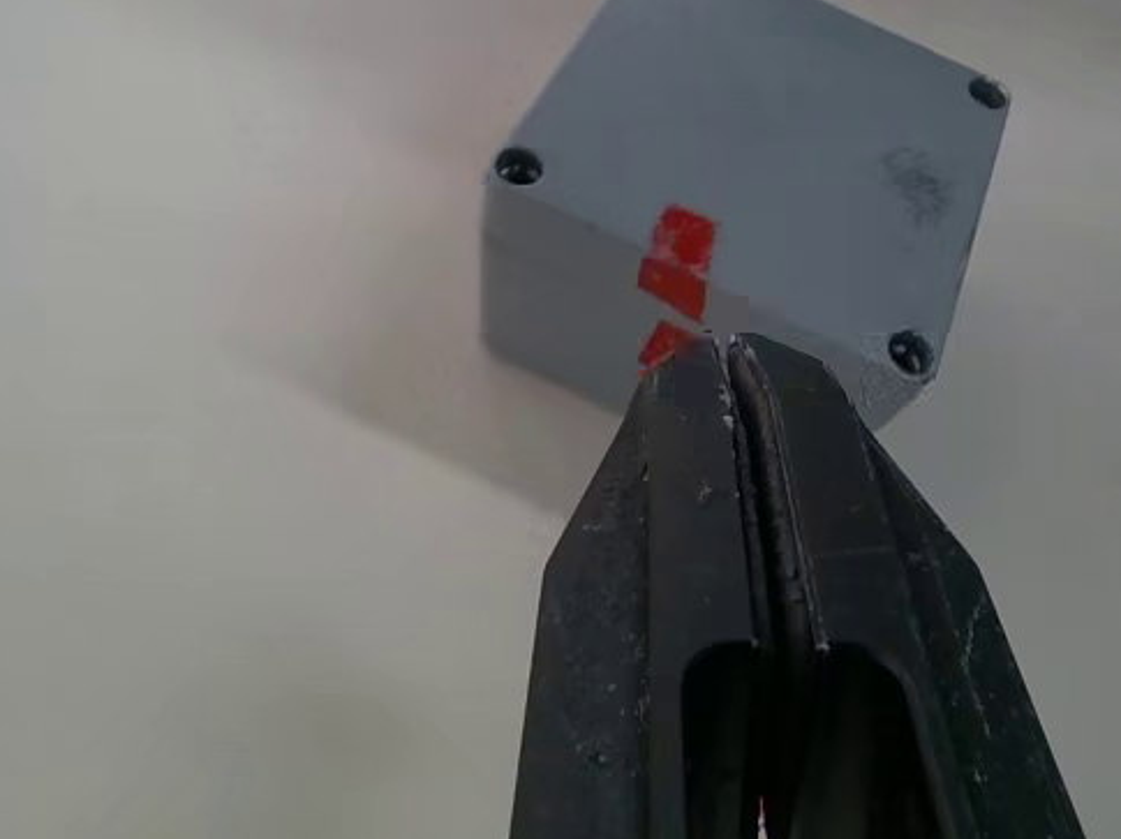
need width of the lid at (761, 165)
(in cm) Reply in plain English. Around 7.5 cm across.
How far into the scene is the lid at (761, 165), counting from the camera (cm)? Reply in plain English. I'd estimate 15.2 cm.
